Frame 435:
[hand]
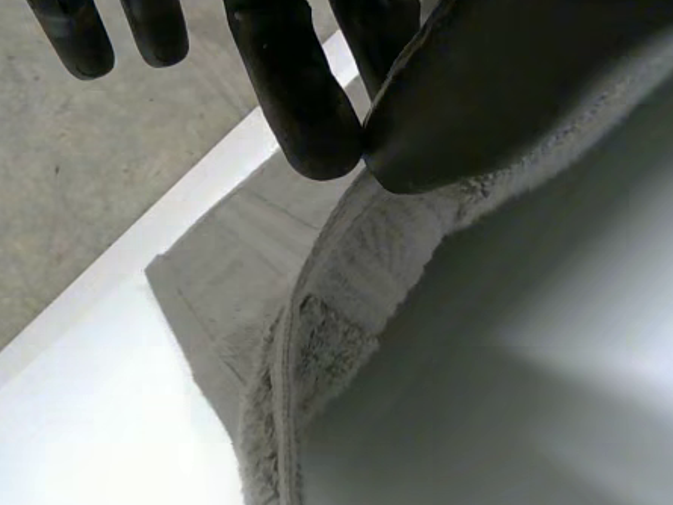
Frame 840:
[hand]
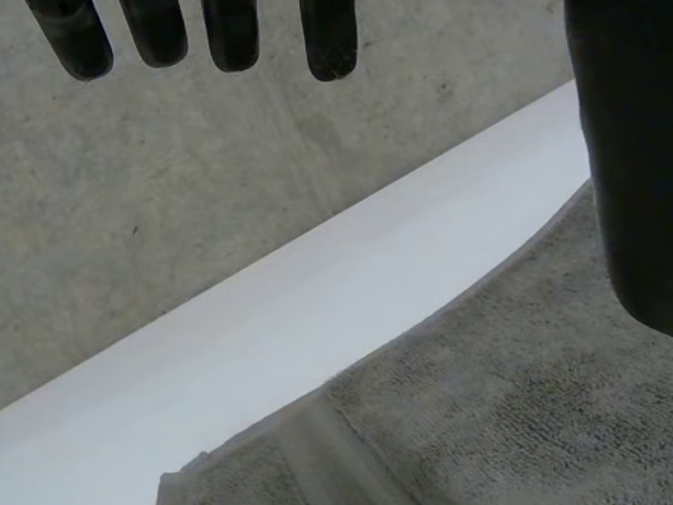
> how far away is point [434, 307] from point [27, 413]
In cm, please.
approximately 43 cm
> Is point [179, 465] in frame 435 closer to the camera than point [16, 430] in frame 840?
yes
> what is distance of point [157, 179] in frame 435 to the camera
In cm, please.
approximately 70 cm
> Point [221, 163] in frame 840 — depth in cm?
approximately 68 cm
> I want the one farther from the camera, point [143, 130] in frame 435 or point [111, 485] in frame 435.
point [143, 130] in frame 435
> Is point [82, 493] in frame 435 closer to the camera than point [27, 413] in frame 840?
yes
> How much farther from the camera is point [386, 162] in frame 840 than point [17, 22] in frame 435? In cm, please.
15 cm
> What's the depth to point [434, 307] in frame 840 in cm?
approximately 39 cm
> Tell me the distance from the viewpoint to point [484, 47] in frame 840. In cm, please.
approximately 78 cm
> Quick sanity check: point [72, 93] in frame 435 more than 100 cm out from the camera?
no
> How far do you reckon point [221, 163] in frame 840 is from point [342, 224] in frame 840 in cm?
approximately 16 cm
